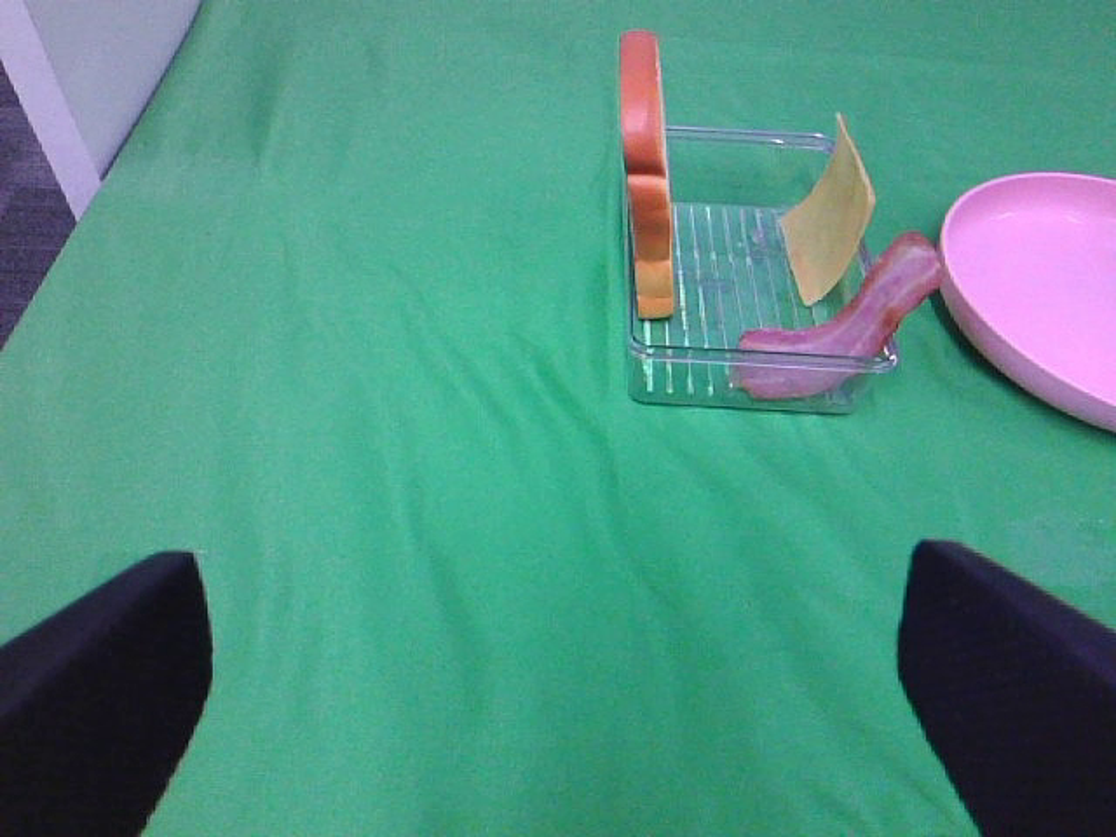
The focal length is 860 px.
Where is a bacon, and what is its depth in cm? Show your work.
Position in the image: (904, 278)
Opposite edges: (744, 389), (942, 264)
Span in the image = √((942 − 744)² + (389 − 264)²) = 234 px
True span ≈ 11.2 cm
Depth = focal length × true span / span in the image = 860 × 11.2 / 234 = 41.2 cm
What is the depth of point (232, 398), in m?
0.451
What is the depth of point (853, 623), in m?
0.388
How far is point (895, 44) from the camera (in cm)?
72.4
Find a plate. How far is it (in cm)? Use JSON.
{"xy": [1029, 239], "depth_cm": 55.9}
